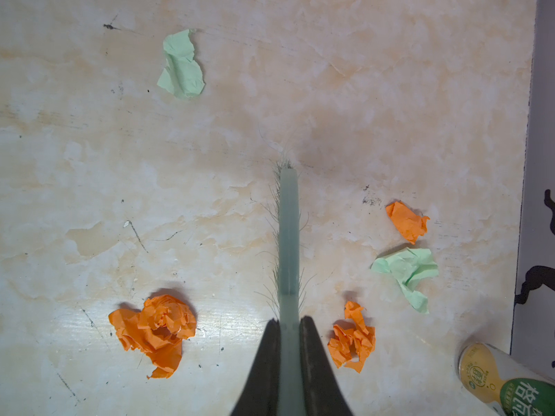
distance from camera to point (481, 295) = 0.324 metres
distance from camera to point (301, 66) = 0.266 metres
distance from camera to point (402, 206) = 0.287 metres
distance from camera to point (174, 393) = 0.250 metres
